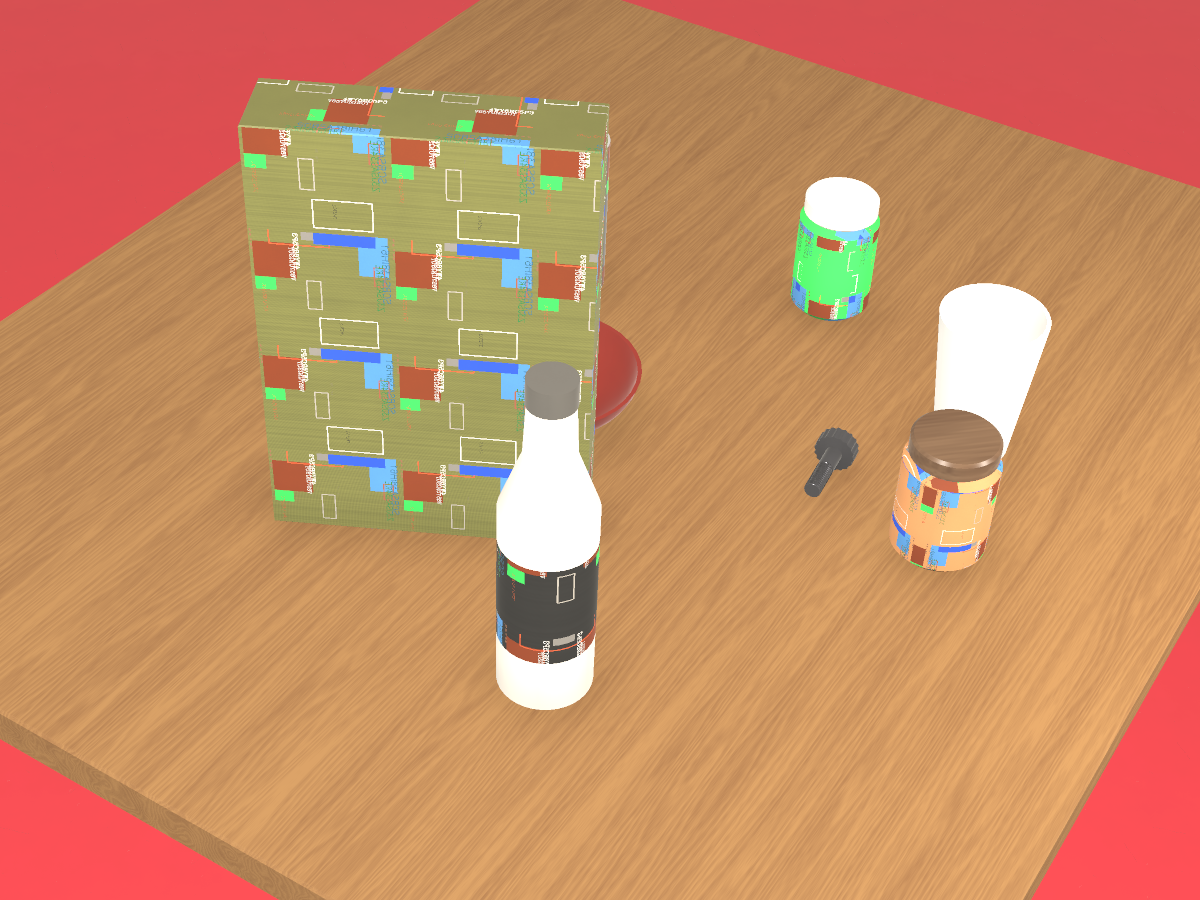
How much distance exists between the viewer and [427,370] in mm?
1223

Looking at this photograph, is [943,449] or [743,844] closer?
[743,844]

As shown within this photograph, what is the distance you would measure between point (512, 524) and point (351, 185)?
0.715ft

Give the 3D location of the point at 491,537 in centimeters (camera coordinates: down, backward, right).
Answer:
(5.8, -130.9, -7.2)

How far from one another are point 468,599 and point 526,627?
0.120 m

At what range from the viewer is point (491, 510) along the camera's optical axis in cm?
129.3

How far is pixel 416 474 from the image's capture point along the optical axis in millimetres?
1279

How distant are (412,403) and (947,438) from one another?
0.340 meters

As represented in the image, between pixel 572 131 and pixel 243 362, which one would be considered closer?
pixel 572 131

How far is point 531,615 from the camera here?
3.757 ft

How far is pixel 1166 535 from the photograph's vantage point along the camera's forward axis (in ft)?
4.386

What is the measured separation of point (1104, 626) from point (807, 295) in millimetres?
365

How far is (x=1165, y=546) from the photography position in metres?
1.328

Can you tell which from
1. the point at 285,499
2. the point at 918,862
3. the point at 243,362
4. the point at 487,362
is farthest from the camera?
the point at 243,362

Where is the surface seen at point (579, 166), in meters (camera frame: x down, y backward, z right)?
(-0.160, -1.120, -0.012)

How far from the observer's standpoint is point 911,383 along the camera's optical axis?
1455mm

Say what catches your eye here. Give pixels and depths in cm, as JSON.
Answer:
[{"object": "cup", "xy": [988, 367], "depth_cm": 131.8}, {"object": "jar", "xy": [946, 490], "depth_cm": 125.0}]

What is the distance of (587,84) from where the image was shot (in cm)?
177.2
